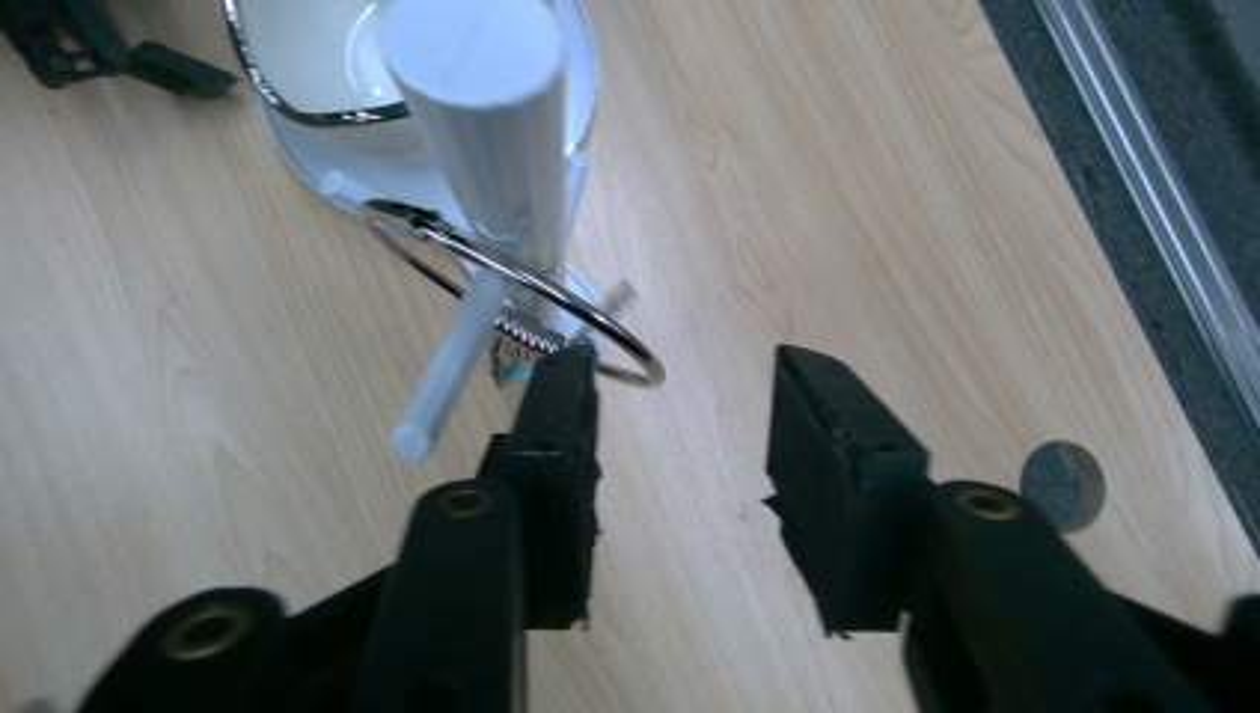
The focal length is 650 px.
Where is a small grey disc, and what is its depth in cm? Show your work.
Position in the image: (1065, 482)
Endpoints: (1034, 451), (1099, 516)
Apparent size = √((1099 - 1034)² + (516 - 451)²) = 92 px
Real size ≈ 5.0 cm
Distance = focal length · real size / apparent size = 650 · 5.0 / 92 = 35.3 cm
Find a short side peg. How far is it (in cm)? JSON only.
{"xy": [447, 366], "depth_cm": 11.5}
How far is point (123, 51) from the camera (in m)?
0.28
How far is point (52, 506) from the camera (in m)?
0.29
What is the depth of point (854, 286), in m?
0.34
